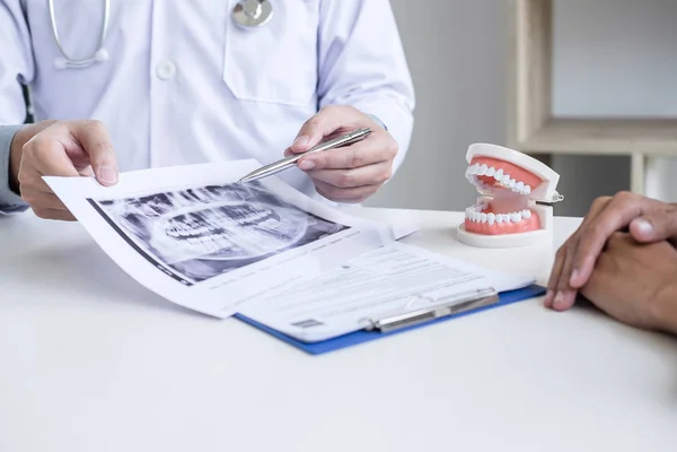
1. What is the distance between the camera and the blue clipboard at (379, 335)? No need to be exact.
About 35 in from the camera.
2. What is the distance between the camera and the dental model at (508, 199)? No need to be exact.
About 45 in from the camera.
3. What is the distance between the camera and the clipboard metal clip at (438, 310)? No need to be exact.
About 37 in from the camera.
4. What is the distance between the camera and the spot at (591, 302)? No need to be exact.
About 37 in from the camera.
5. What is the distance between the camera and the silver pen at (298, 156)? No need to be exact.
About 46 in from the camera.
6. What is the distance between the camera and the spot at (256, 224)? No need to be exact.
About 44 in from the camera.
